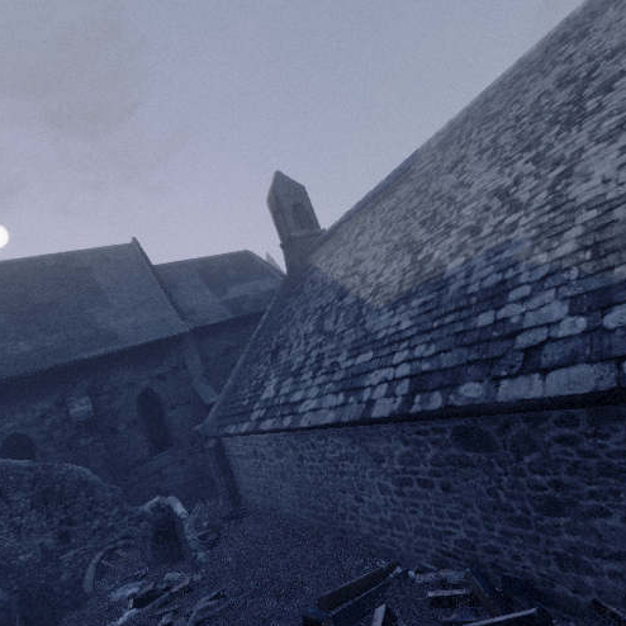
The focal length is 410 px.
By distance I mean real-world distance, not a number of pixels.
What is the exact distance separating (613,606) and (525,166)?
6.13m

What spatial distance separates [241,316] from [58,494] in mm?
10060

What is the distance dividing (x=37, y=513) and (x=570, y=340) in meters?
12.4

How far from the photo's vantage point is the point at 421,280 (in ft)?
25.1

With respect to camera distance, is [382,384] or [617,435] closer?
[617,435]

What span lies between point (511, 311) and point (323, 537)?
683 cm

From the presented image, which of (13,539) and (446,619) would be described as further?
(13,539)

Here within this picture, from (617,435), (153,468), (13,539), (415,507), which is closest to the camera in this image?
(617,435)

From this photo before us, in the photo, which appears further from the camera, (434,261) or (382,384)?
(434,261)

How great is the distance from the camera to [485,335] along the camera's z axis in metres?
5.31

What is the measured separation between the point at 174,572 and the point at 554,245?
1152 cm

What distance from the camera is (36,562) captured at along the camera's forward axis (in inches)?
404

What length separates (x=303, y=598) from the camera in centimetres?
688

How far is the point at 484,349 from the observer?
17.0ft

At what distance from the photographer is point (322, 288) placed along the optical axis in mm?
13084

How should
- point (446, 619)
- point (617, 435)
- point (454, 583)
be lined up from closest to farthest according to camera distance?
point (617, 435), point (446, 619), point (454, 583)

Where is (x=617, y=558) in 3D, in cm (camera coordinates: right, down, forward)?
(309, 248, 402)

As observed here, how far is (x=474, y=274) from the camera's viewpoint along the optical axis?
626 centimetres

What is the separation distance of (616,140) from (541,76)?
14.0 ft

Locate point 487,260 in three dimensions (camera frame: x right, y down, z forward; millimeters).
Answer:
(2724, -823, 6163)

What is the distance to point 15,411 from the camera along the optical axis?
14624mm

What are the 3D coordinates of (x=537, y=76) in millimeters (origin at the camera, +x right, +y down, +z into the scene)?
(4886, -5120, 8438)

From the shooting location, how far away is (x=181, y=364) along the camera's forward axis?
17.6 meters
